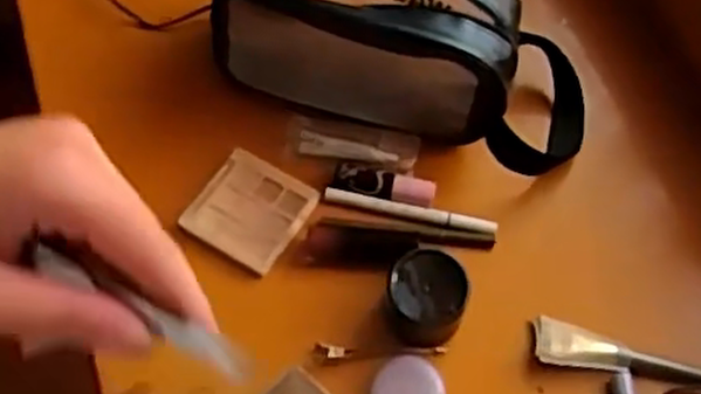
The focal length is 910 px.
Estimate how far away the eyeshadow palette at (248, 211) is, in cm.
62.9
